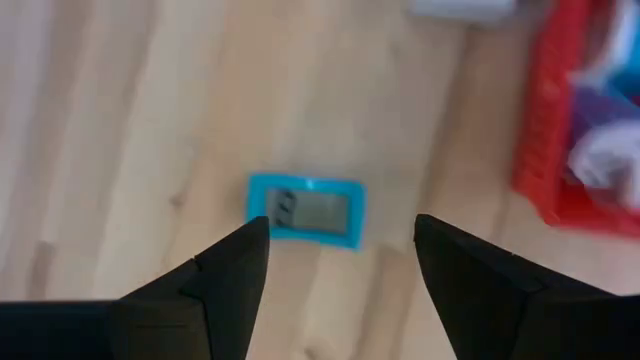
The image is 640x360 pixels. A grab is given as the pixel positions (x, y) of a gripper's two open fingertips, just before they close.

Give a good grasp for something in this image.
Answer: [[301, 256], [310, 157]]

